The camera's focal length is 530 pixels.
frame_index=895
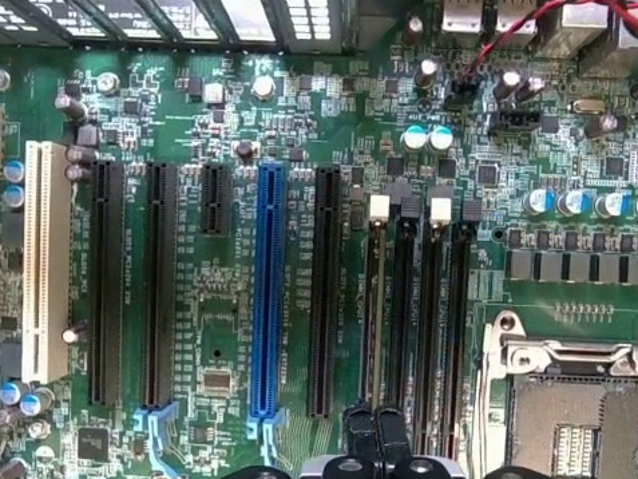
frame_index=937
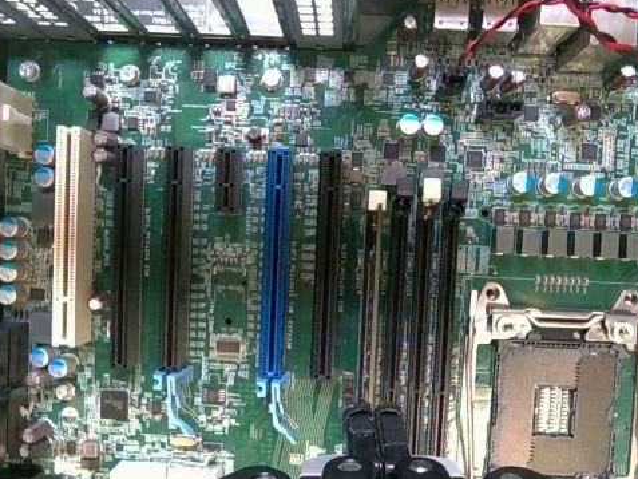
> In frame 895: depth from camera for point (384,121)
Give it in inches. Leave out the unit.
7.7
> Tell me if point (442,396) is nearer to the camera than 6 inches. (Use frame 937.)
no
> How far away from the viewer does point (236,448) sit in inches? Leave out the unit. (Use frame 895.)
7.7
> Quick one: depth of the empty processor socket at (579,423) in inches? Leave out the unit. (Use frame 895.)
7.3
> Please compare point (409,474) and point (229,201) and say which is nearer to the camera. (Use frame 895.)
point (409,474)
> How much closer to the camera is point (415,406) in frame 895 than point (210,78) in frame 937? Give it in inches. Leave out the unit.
1.1
